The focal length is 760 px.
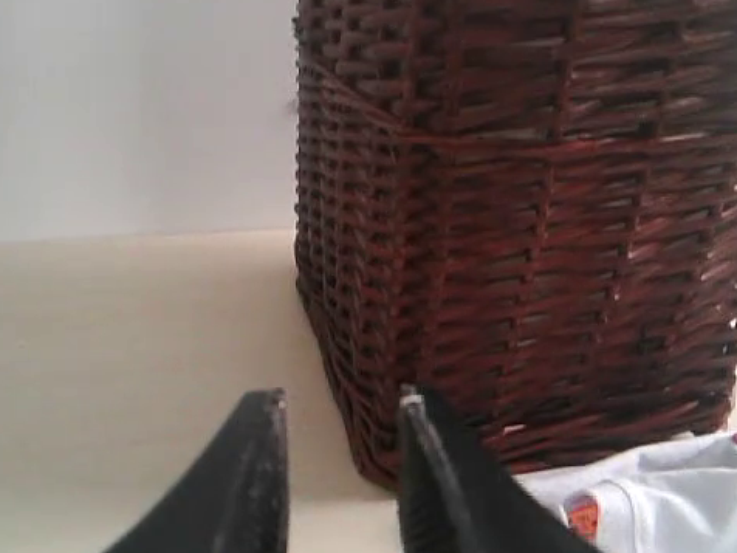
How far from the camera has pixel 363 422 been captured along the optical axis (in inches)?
16.85

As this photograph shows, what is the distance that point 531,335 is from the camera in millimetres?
380

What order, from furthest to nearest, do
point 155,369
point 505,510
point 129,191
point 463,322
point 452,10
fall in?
point 129,191 > point 155,369 > point 463,322 > point 452,10 > point 505,510

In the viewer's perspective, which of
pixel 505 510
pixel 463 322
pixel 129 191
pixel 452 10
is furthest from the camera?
pixel 129 191

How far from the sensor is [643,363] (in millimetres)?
414

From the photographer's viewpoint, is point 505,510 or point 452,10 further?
point 452,10

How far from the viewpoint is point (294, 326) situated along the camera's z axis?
55.5 centimetres

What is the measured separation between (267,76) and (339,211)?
24.3cm

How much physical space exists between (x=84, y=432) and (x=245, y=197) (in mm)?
291

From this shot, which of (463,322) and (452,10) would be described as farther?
(463,322)

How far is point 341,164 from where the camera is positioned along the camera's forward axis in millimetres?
417

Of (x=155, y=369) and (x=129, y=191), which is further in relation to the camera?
(x=129, y=191)

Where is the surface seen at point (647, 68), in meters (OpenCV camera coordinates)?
(0.118, -0.088, 0.328)

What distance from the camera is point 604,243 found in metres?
0.363

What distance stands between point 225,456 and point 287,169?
1.946 feet

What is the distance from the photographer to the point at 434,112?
31.8cm

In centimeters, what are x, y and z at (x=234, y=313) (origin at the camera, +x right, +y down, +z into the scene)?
(-10.0, 2.8, 56.6)

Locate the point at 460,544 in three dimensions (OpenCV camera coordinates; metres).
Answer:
(0.010, 0.030, 0.089)

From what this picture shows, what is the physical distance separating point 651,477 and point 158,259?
0.414 m

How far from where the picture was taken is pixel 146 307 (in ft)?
1.863

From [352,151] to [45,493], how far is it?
239 mm

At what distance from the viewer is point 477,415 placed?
398mm

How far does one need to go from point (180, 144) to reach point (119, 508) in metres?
0.339
